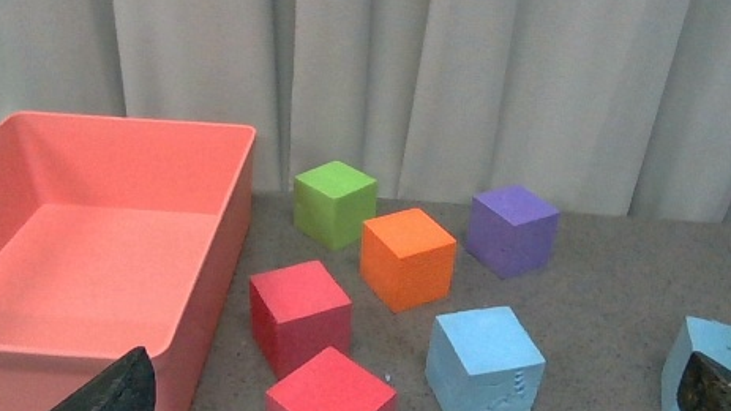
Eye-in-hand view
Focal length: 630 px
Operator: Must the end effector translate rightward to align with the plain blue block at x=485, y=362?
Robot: yes
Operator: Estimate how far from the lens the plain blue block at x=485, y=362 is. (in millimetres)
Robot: 423 mm
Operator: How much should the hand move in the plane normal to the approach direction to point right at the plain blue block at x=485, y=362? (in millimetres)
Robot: right: 79 mm, then down: 206 mm
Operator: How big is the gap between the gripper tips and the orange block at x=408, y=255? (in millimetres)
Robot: 426 mm
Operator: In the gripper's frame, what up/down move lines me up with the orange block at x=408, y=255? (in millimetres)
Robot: down: 194 mm
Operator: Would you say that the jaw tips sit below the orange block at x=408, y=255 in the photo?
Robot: yes
